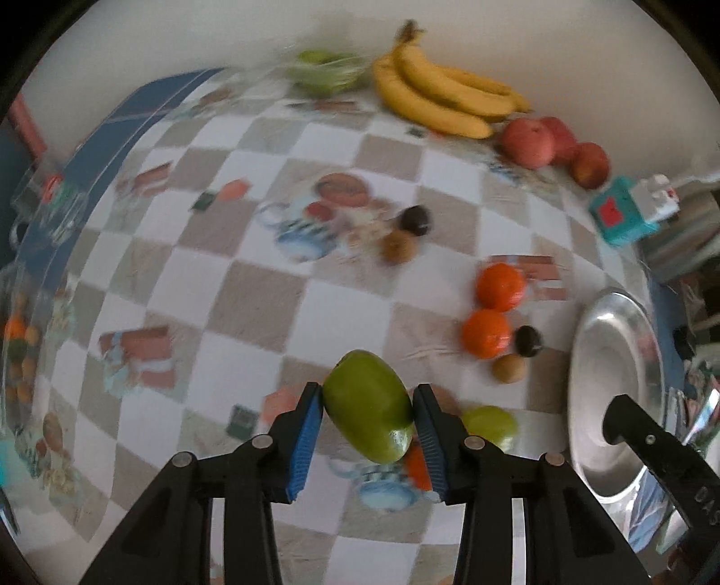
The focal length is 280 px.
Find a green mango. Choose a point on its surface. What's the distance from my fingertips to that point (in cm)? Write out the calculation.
Where the fingertips would meet: pixel (364, 388), depth ~ 13.1 cm
Green mango: pixel (368, 407), depth ~ 10.8 cm
Forward = object depth - fingertip depth = 10.8 - 13.1 = -2.3 cm
Right of the fingertips ~ 0.2 cm
Down from the fingertips ~ 0.2 cm
Distance = sqrt(forward**2 + right**2 + down**2) = sqrt((-2.3)**2 + 0.2**2 + 0.2**2) = 2.3 cm
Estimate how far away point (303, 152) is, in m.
0.243
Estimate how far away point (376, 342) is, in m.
0.201
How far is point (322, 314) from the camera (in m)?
0.202
